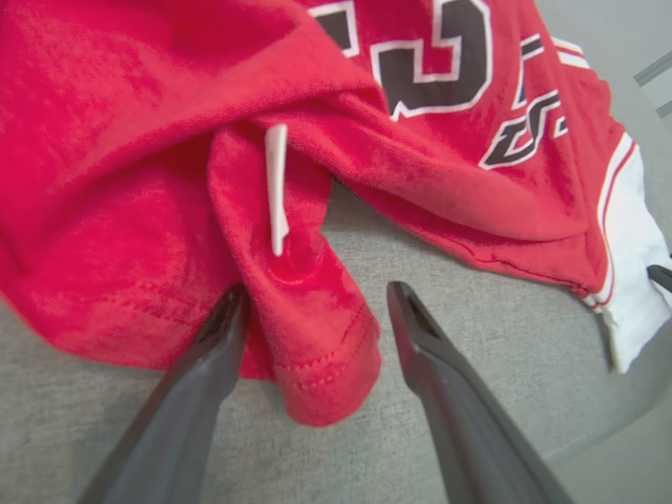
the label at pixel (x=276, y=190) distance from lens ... 9.2 cm
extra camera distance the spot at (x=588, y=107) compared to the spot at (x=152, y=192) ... 13.0 cm
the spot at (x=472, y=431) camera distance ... 6.2 cm
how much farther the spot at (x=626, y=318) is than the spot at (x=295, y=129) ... 11.7 cm
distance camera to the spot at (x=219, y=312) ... 8.7 cm
